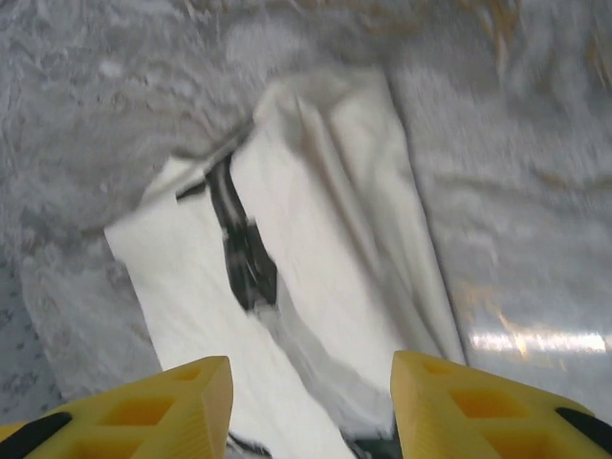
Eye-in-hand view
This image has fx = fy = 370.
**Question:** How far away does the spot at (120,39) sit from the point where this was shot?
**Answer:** 29.3 centimetres

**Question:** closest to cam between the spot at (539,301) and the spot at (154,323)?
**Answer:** the spot at (539,301)

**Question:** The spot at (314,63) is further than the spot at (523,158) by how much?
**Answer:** 4.3 centimetres

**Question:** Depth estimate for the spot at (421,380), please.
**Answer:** 7.4 centimetres

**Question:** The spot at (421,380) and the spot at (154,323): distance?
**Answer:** 29.6 centimetres

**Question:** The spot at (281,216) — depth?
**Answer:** 18.8 centimetres

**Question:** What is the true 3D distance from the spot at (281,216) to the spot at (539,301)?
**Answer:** 13.0 centimetres

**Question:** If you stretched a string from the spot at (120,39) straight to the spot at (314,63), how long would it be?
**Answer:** 18.4 centimetres

